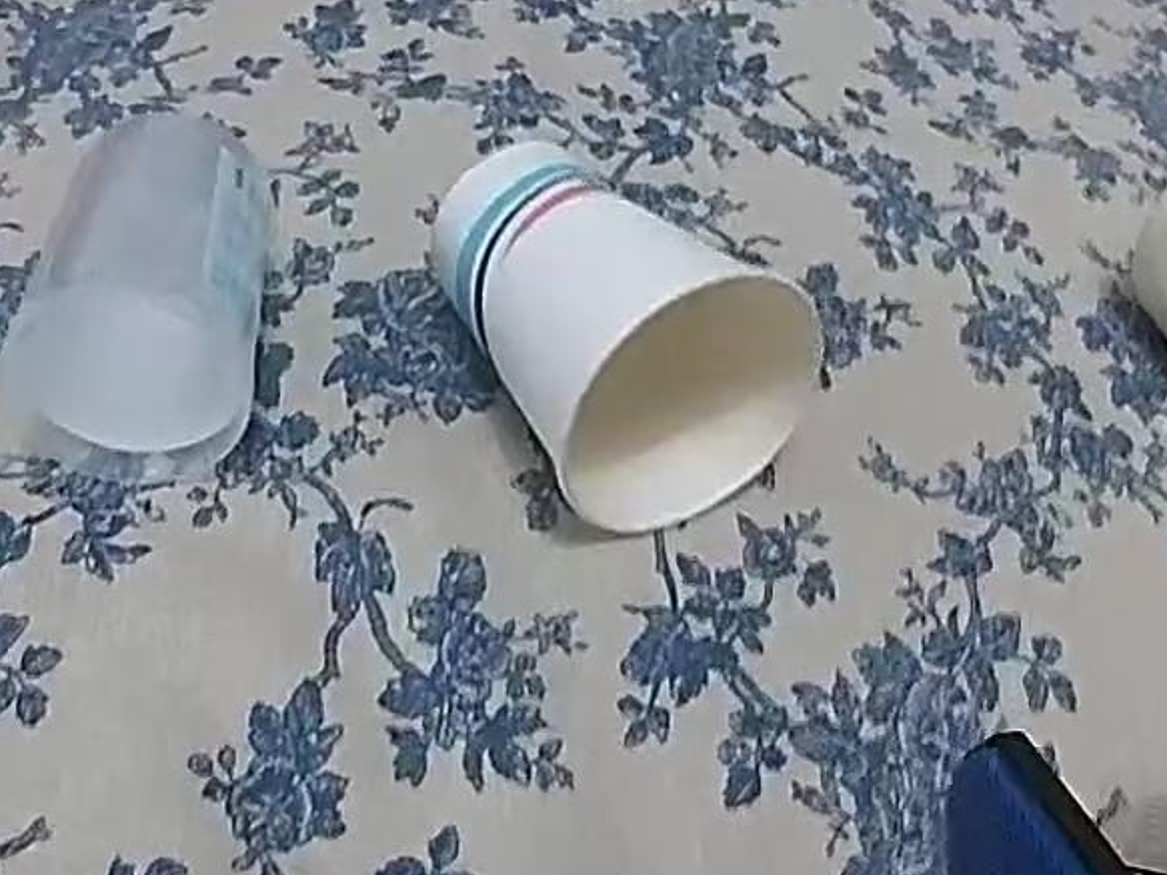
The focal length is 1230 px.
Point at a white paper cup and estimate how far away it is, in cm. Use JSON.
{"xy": [661, 361], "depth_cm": 26.9}
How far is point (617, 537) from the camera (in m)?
0.29
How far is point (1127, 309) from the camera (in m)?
0.37
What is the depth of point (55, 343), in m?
0.28
